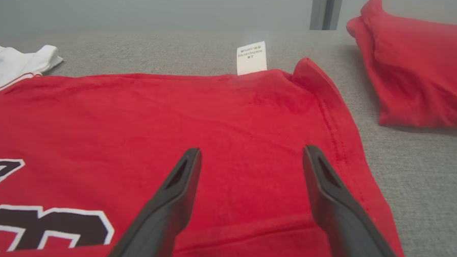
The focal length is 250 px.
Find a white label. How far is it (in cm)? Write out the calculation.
Position in the image: (251, 53)
Edge pixels: (237, 61), (265, 55)
Size in pixels = √((265 - 237)² + (61 - 55)²) = 29 px
Physical size ≈ 2.5 cm
Distance = focal length · physical size / size in pixels = 250 · 2.5 / 29 = 21.6 cm
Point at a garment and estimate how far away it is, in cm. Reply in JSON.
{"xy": [88, 137], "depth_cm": 17.2}
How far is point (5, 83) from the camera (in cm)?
23.6
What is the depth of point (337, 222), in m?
0.071
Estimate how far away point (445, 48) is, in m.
0.174
